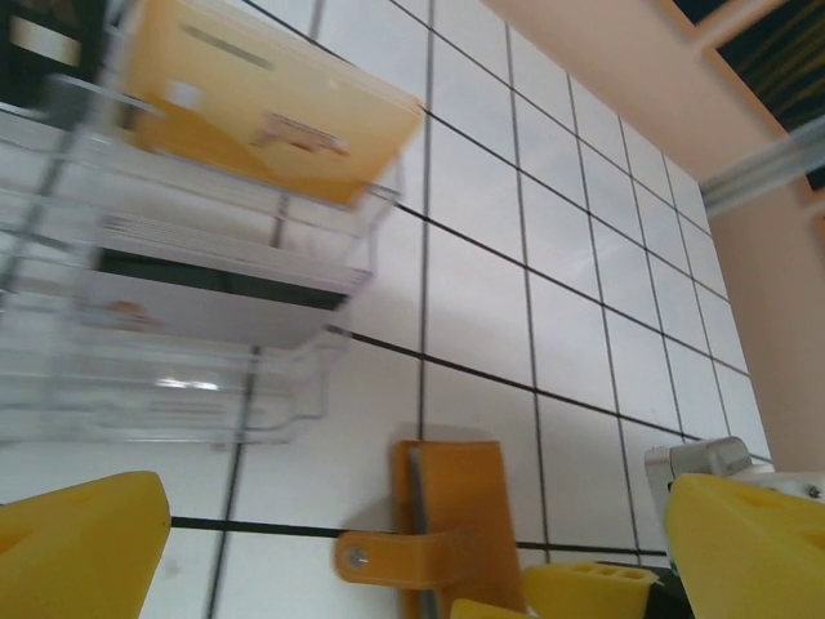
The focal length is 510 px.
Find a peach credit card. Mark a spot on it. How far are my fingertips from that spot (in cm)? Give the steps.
Where the fingertips would meet: at (417, 498), depth ≈ 9.4 cm
Peach credit card: at (259, 103), depth ≈ 16.2 cm
Ahead = object depth - fingertip depth = 16.2 - 9.4 = 6.8 cm
Right of the fingertips ≈ -5.0 cm
Down from the fingertips ≈ -10.1 cm
Total distance = √(ahead² + right² + down²) = √(6.8² + (-5.0)² + (-10.1)²) = 13.2 cm
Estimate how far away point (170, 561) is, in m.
0.193
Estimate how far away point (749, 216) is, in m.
0.738
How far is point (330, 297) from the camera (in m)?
0.195
